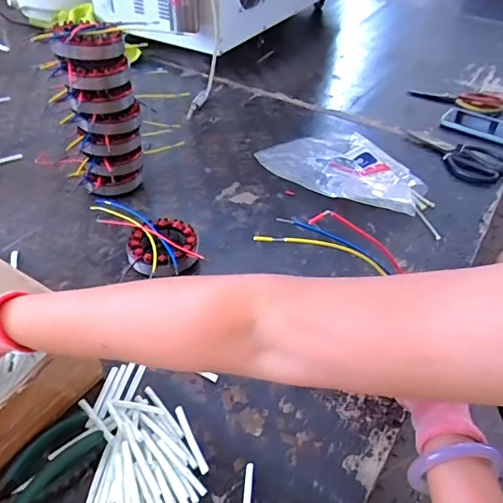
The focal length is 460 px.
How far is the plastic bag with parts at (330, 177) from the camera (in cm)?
73.4
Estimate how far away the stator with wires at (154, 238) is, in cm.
60.9
